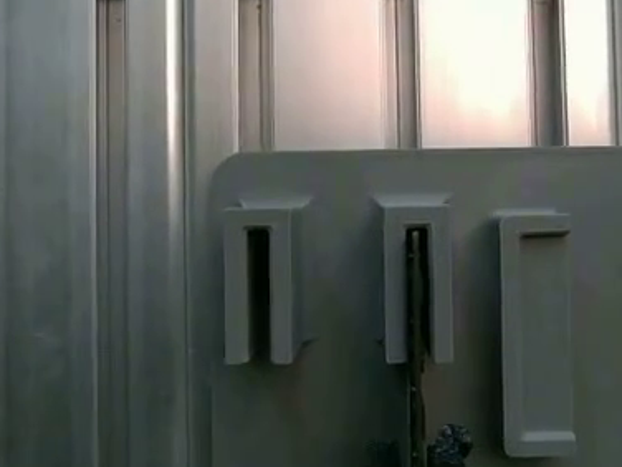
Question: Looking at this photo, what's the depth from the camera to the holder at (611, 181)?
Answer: 16.5 cm

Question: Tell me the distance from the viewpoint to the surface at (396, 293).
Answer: 15.1 cm

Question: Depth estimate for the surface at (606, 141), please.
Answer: 17.0 cm

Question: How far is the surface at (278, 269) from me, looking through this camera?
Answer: 15.1 cm

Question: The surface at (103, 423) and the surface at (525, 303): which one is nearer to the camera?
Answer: the surface at (525, 303)

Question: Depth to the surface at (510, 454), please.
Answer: 15.9 cm

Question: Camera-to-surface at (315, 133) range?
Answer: 17.6 cm

